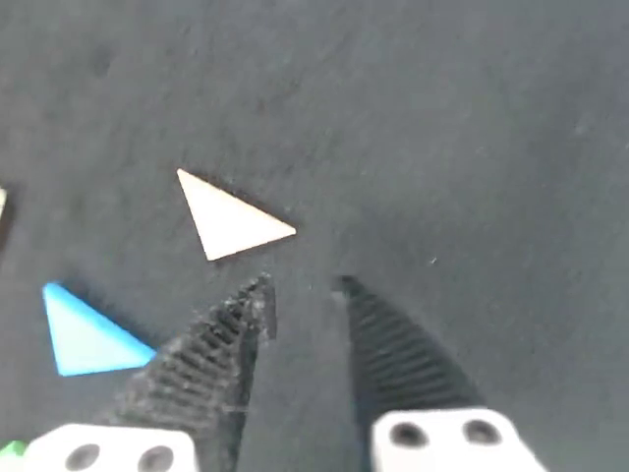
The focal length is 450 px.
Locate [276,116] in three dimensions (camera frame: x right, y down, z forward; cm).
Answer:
(-1.3, -4.4, 17.4)

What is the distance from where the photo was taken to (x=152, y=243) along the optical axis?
0.175 metres

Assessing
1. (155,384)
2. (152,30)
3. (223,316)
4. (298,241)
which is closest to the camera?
(155,384)

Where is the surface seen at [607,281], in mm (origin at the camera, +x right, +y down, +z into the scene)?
(147, 26, 220)

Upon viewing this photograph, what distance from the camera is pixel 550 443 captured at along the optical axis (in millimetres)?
234

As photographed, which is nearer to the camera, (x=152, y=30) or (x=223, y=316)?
(x=223, y=316)

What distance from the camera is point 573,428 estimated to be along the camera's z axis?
0.770ft

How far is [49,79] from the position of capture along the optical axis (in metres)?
0.157

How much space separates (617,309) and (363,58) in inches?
7.03

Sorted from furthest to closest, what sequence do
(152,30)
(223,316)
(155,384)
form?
1. (152,30)
2. (223,316)
3. (155,384)

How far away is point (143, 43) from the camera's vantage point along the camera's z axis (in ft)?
0.527

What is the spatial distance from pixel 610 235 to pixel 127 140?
0.221 meters

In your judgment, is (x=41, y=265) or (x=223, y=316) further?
(x=41, y=265)

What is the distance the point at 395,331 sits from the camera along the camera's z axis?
0.107 metres

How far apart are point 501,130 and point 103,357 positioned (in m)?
0.187

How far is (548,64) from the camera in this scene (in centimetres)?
19.2

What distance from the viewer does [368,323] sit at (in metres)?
0.110

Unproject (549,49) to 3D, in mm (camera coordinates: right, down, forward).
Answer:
(103, -77, 191)

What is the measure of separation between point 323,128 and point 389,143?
2.9 cm

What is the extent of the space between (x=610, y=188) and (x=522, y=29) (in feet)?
0.283

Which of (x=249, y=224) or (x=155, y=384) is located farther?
(x=249, y=224)

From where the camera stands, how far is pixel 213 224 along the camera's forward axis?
0.577ft

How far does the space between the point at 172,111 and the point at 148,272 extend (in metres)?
0.063
